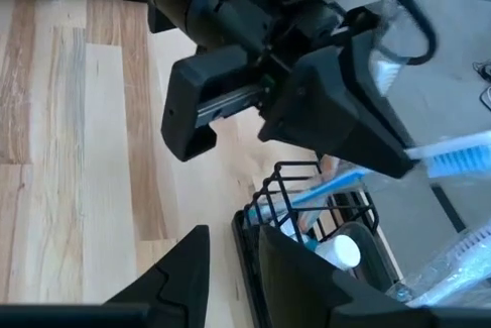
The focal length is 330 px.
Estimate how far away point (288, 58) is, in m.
0.166
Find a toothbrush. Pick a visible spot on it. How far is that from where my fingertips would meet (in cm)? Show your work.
Where the fingertips would meet: pixel (235, 239), depth ≈ 10.9 cm
Toothbrush: pixel (489, 246), depth ≈ 14.5 cm
Forward = object depth - fingertip depth = 14.5 - 10.9 = 3.6 cm
Right of the fingertips ≈ 11.8 cm
Down from the fingertips ≈ 1.0 cm
Distance = √(forward² + right² + down²) = √(3.6² + 11.8² + 1.0²) = 12.4 cm
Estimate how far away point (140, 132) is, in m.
0.359
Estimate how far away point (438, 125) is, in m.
2.043
